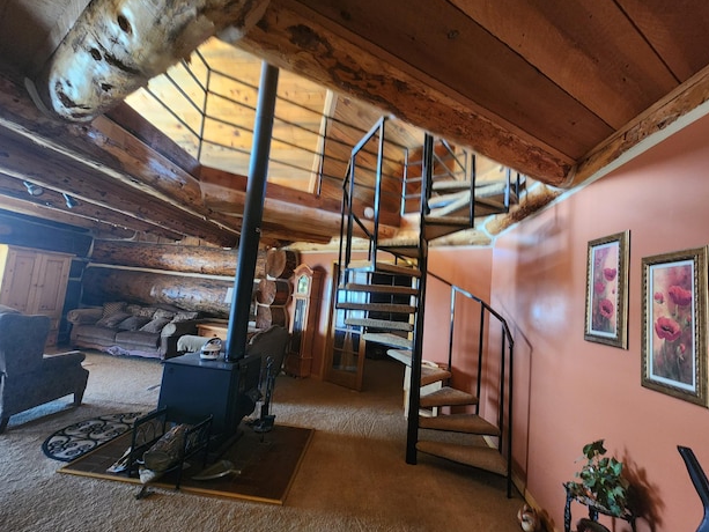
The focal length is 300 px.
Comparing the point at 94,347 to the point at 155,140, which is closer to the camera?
the point at 155,140

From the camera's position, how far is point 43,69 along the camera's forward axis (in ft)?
4.29

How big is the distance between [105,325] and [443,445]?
19.3ft

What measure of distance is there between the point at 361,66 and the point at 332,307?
4.06 metres

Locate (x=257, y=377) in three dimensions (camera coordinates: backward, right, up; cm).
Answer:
(-304, -100, -114)

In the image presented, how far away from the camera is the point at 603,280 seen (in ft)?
5.32

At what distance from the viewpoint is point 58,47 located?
3.84ft

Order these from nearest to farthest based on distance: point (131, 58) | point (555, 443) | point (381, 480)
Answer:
point (131, 58), point (555, 443), point (381, 480)

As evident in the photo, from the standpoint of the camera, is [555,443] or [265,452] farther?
[265,452]

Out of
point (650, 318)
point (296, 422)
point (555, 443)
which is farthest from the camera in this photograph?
point (296, 422)

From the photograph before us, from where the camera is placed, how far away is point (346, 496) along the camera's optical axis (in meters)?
2.07

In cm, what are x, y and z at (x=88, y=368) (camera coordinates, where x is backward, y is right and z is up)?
(-440, -397, -153)

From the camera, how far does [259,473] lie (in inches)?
87.2

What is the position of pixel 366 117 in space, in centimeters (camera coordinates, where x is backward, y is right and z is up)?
(-460, 17, 230)

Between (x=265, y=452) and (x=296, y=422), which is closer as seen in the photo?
(x=265, y=452)

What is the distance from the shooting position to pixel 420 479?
2380 millimetres

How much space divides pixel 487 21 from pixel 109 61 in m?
1.29

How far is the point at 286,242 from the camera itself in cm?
533

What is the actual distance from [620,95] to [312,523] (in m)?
2.74

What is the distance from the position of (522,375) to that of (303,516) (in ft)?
6.34

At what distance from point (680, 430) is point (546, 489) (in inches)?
46.6

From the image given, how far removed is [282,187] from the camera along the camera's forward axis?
3.61 metres

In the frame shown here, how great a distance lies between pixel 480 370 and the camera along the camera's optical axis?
10.1 ft
